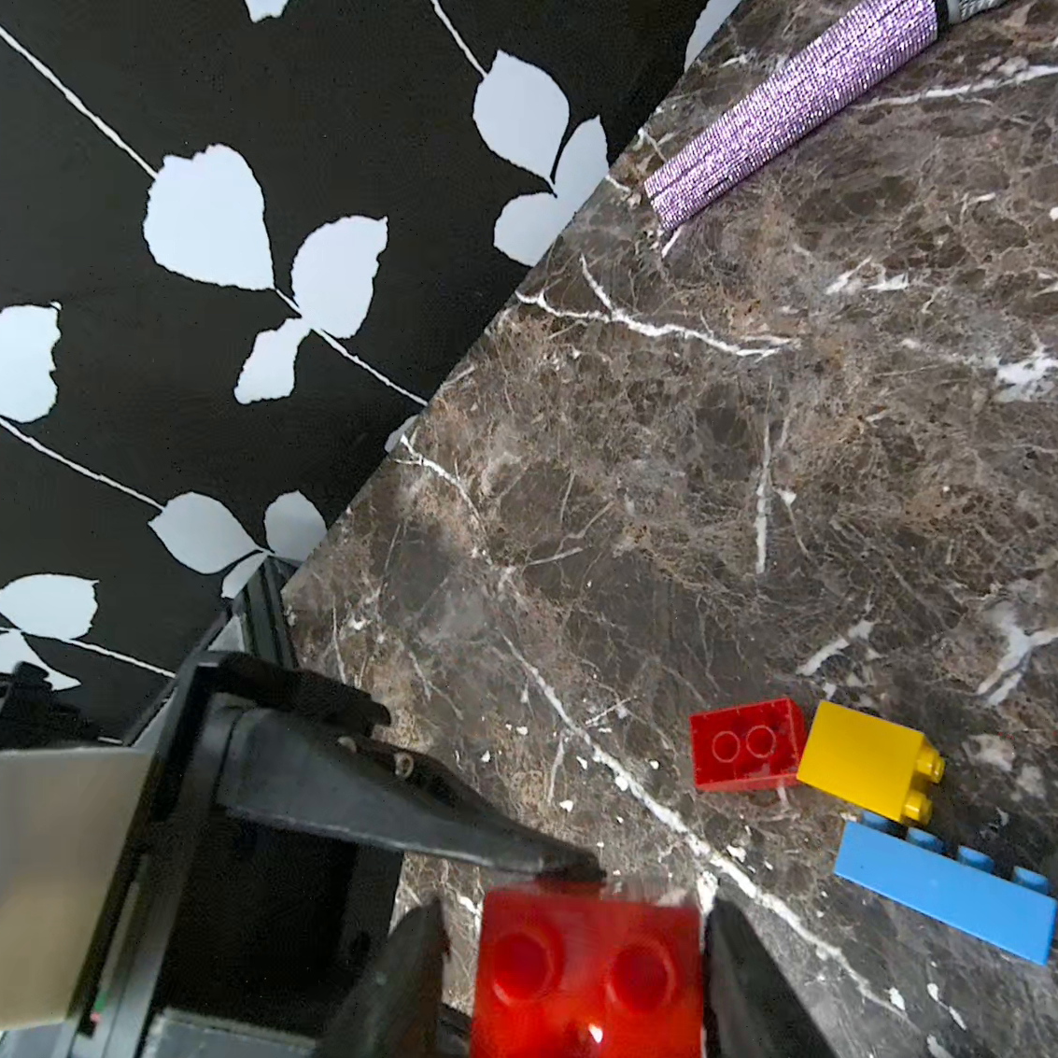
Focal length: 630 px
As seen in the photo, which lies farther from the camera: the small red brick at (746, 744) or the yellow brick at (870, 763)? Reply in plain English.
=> Given the small red brick at (746, 744) and the yellow brick at (870, 763), the farther one from the lens is the small red brick.
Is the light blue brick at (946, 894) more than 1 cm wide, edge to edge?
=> yes
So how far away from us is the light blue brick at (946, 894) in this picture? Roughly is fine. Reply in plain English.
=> The scene depth at the light blue brick at (946, 894) is 21 cm.
